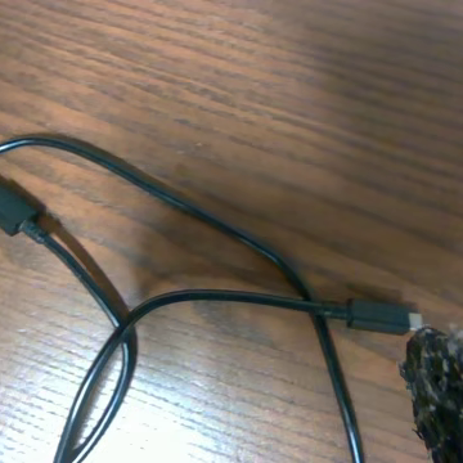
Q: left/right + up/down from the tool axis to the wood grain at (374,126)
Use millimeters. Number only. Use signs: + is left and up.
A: (-76, 39)
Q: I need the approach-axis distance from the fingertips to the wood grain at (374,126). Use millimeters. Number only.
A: 100
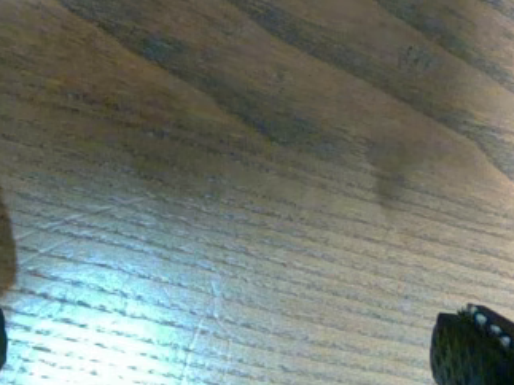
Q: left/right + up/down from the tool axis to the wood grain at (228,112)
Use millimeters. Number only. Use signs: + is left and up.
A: (-2, 32)
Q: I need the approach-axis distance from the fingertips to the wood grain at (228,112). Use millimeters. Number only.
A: 30
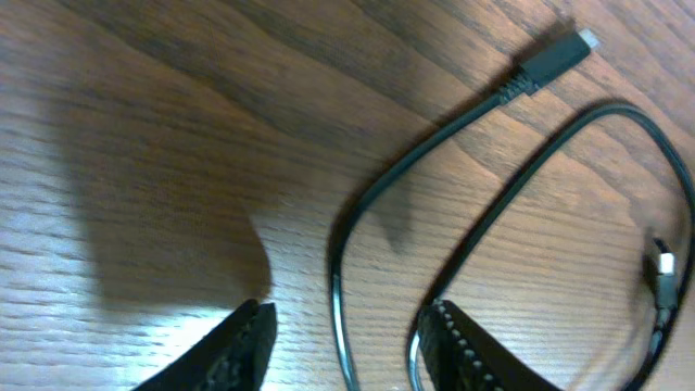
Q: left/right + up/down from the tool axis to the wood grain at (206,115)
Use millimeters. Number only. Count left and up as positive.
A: (33, 53)
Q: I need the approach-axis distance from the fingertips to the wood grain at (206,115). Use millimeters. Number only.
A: 12
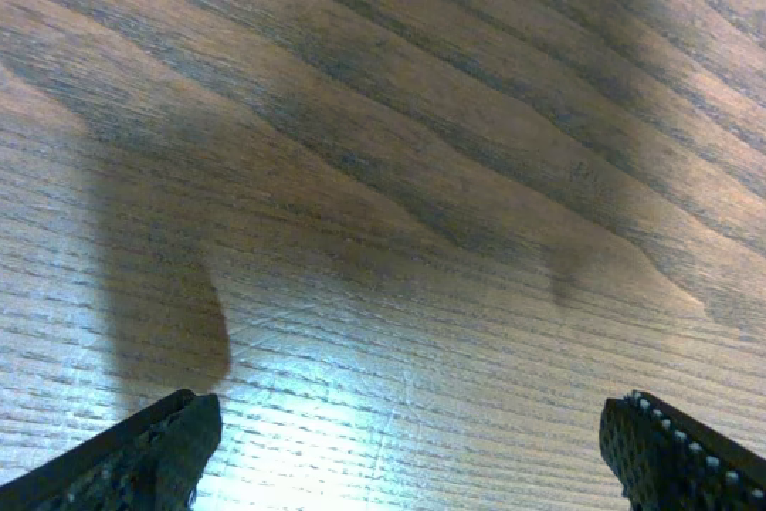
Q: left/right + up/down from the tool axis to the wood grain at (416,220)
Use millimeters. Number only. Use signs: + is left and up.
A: (-1, 32)
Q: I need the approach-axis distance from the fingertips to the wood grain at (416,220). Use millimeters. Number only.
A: 30
